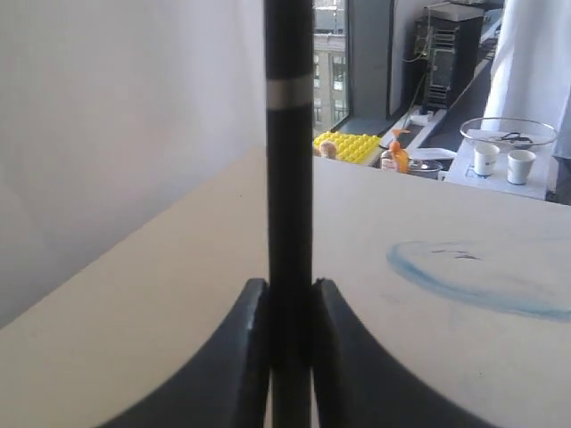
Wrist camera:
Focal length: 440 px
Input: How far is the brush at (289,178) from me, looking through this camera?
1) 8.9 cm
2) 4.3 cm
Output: 1
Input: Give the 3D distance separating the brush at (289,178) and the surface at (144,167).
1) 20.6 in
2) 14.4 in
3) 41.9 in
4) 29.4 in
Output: 1
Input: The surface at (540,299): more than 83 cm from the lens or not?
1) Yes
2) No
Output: 2
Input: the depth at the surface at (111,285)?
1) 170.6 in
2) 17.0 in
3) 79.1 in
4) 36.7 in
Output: 2
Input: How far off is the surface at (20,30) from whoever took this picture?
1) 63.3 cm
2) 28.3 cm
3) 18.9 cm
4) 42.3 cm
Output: 4
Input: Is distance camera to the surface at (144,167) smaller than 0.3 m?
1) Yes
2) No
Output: 2
